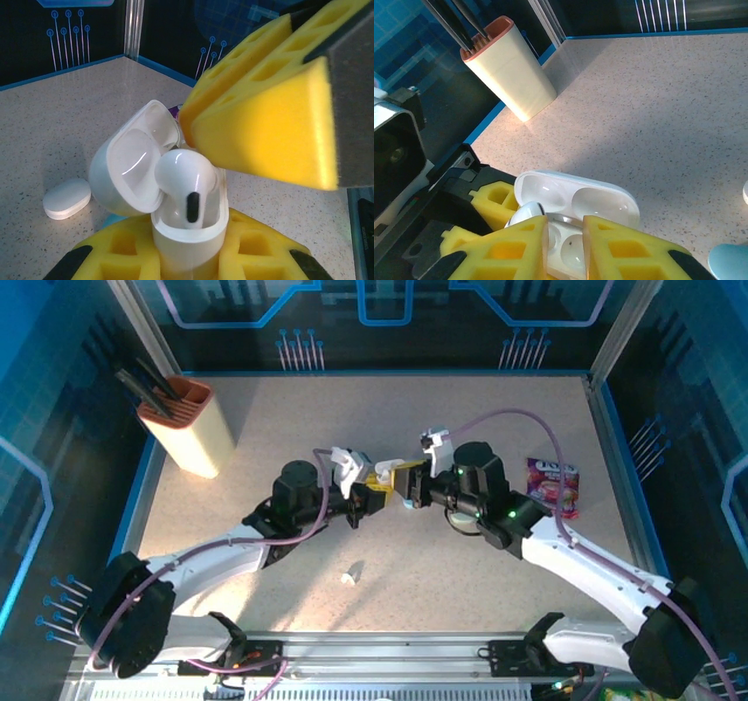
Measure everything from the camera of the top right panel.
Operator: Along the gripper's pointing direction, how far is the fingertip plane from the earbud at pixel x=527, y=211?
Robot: about 8 mm
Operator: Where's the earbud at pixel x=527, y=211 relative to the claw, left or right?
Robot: left
